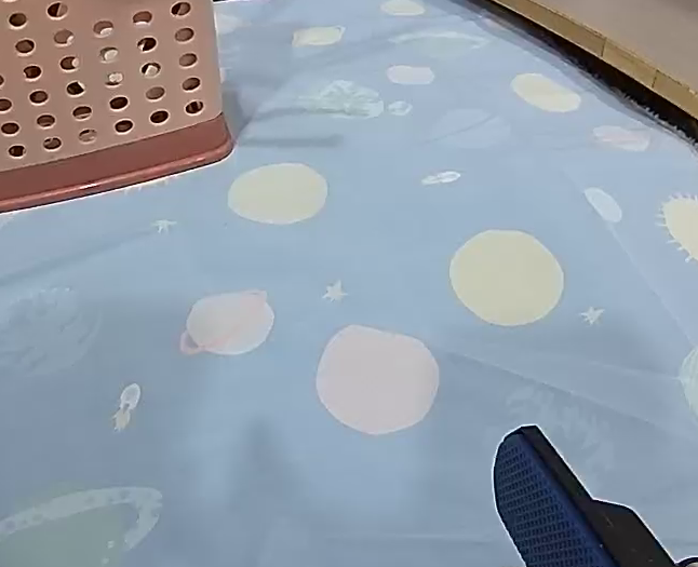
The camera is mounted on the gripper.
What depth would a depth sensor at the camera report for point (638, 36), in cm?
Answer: 41.6 cm.
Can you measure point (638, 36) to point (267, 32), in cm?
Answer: 27.0 cm.
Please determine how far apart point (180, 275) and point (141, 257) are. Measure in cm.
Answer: 2.4 cm.
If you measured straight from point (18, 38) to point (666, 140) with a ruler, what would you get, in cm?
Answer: 37.4 cm.
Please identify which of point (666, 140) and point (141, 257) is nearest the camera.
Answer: Point (141, 257).
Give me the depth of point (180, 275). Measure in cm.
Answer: 29.5 cm.
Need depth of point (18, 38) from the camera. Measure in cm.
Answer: 26.5 cm.
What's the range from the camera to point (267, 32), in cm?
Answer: 46.6 cm.
